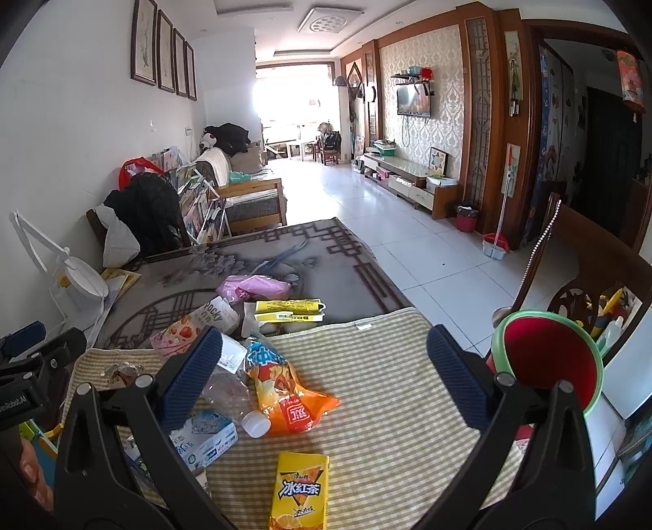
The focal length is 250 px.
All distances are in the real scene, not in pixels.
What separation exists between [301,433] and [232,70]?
3.820 metres

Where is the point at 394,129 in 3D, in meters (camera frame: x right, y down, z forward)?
(1.067, -1.905, 3.363)

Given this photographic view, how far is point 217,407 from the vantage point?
10.69 inches

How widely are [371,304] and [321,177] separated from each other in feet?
12.631

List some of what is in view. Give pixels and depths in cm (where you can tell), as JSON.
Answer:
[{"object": "checked yellow mat", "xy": [387, 387], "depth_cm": 31.4}, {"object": "crushed clear bottle", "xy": [232, 391]}, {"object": "yellow tea carton", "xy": [300, 493]}, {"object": "blue-white box", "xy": [204, 440], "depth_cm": 19.7}, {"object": "orange snack bag", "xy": [285, 391], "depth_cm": 27.7}, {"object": "wooden chair", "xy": [584, 265]}]

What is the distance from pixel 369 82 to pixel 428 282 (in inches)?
140.96

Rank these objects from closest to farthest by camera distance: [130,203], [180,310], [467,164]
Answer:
[180,310], [130,203], [467,164]

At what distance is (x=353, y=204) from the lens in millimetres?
2949

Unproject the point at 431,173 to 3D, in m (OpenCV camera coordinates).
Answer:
(1.280, -0.980, 2.675)

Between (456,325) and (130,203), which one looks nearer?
(130,203)

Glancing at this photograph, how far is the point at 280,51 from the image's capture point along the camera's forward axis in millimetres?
3421

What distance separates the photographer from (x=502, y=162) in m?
1.742

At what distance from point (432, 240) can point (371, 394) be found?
206.0cm

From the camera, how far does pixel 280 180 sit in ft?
6.748

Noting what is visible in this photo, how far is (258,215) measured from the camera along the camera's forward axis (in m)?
2.100

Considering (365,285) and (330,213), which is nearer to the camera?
(365,285)

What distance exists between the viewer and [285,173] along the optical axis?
4441 mm

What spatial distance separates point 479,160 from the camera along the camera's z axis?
1976mm
